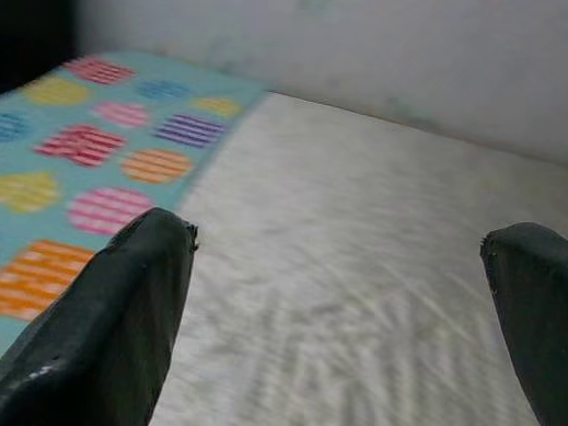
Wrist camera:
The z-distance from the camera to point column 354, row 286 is 70 cm.
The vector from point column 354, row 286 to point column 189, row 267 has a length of 62 cm.
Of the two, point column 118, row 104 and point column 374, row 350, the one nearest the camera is point column 374, row 350.
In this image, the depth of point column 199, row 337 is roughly 57 cm.
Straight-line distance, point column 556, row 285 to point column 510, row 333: 2 cm.
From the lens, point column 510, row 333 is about 9 cm away.
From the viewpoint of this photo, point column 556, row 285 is 7 cm away.
